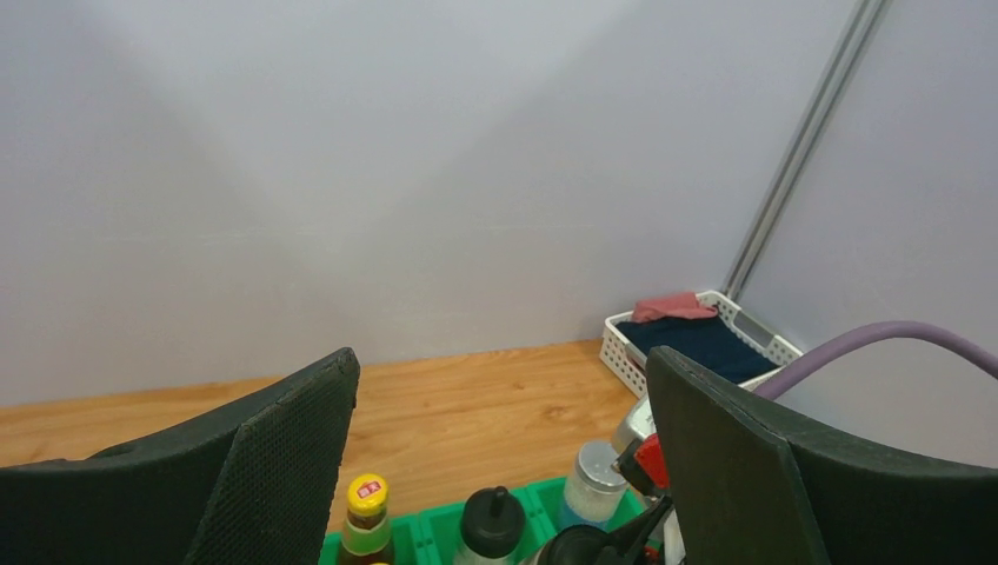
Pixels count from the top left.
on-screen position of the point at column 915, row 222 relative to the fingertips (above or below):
above
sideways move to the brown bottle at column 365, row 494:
left 11.4 cm
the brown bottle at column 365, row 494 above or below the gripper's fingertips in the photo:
below
